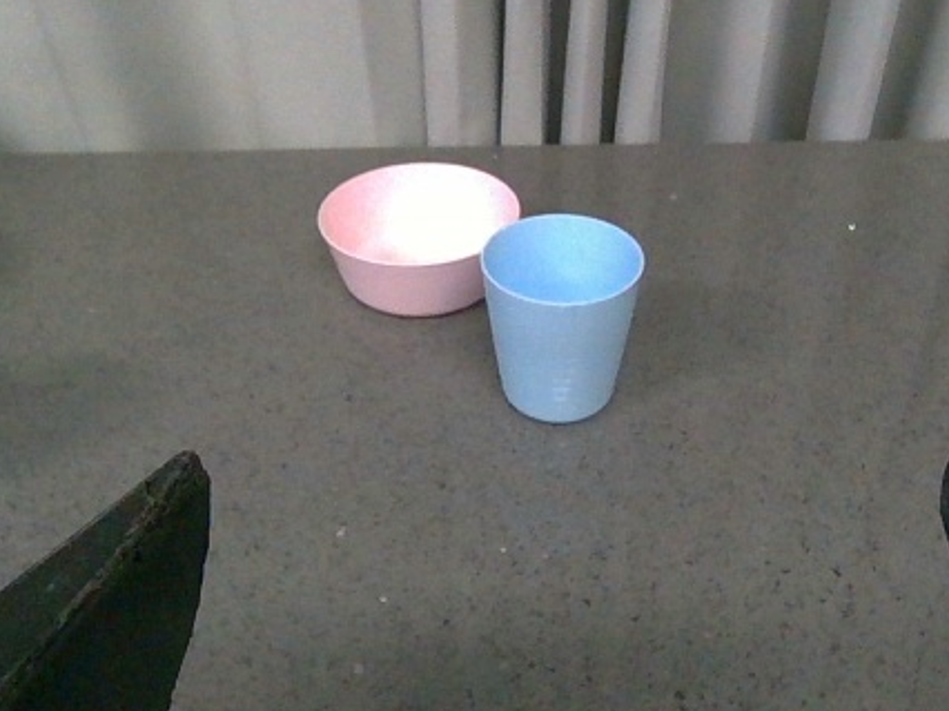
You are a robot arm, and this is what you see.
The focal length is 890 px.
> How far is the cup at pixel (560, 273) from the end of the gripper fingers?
0.356 m.
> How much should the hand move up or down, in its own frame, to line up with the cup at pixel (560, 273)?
0.158 m down.
